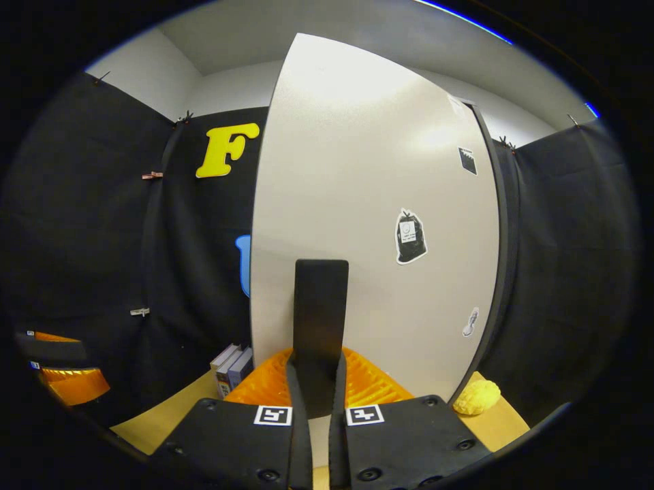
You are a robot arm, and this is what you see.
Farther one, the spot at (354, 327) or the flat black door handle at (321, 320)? It's the spot at (354, 327).
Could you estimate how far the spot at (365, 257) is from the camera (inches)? The spot at (365, 257) sits about 6.6 in away.
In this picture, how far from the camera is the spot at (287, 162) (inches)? It's 6.4 in away.
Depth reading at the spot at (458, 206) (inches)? The camera is 7.6 in from the spot at (458, 206).
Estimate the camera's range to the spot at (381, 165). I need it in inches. It's about 7.0 in away.
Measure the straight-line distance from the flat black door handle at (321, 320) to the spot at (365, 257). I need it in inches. Just about 2.7 in.
